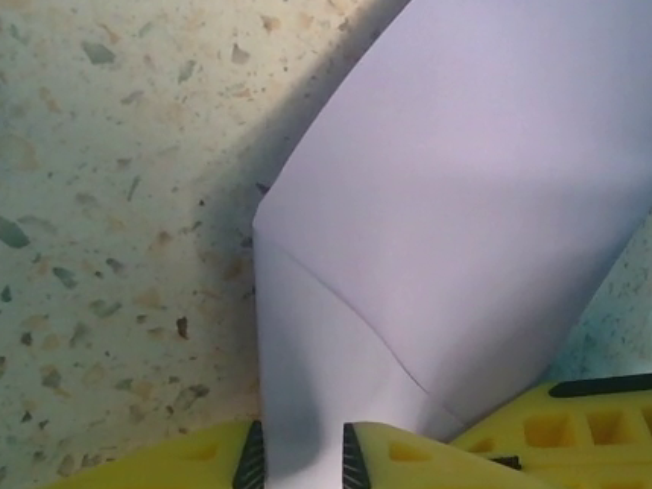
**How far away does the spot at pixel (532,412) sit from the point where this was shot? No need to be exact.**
It's 14 cm away.

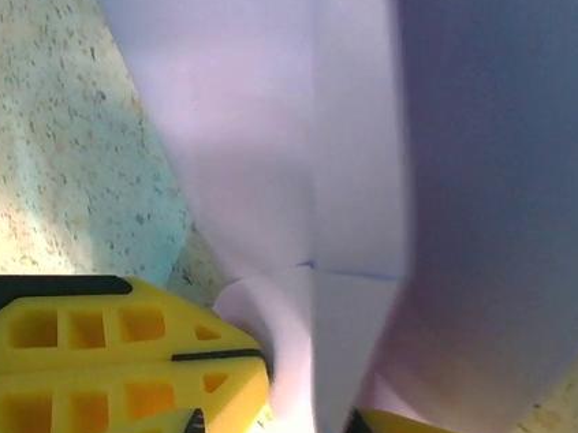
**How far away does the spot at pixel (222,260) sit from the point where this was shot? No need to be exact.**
It's 13 cm away.

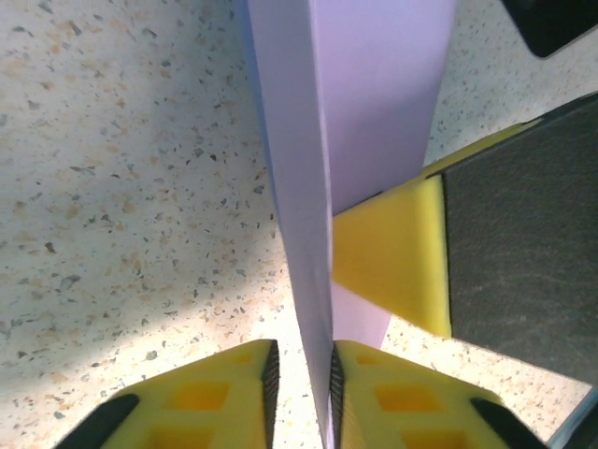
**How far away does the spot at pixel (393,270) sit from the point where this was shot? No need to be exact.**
It's 8 cm away.

